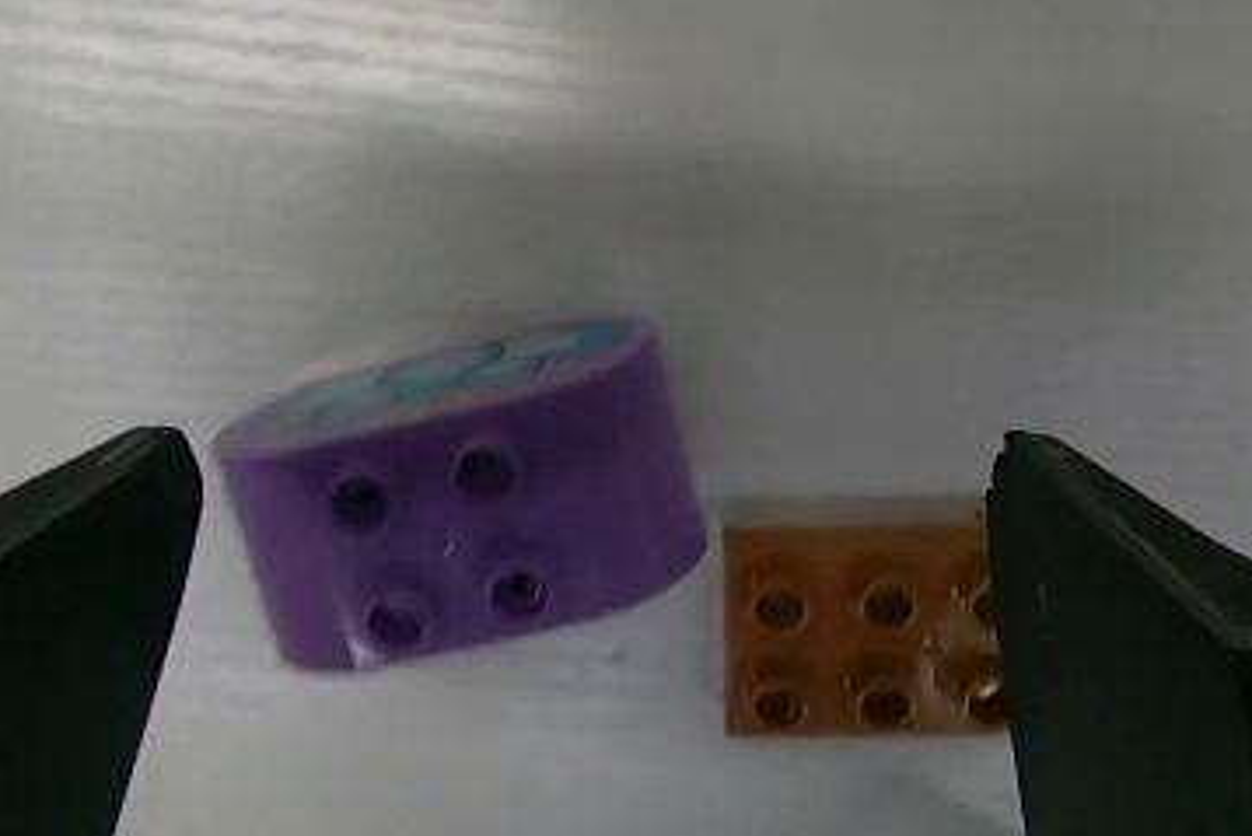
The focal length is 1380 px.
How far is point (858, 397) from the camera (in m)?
0.208
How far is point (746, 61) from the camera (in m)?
0.198
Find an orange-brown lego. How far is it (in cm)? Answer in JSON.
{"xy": [855, 613], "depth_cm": 20.4}
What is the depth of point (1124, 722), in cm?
10.2
